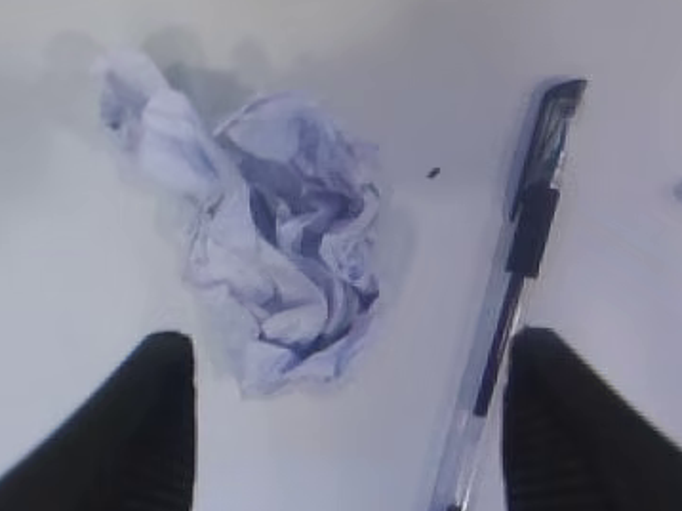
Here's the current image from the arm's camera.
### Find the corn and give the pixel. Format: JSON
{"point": null}

### depth of the paper at 279,241
Answer in centimeters. Format: JSON
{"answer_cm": 24.6}

### The point at 572,460 or the point at 77,121, which one's closer? Format: JSON
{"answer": "point at 572,460"}

### The point at 511,92: less than 20 centimetres from camera? Format: JSON
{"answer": false}

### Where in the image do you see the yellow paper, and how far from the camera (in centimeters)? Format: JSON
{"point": null, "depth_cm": null}

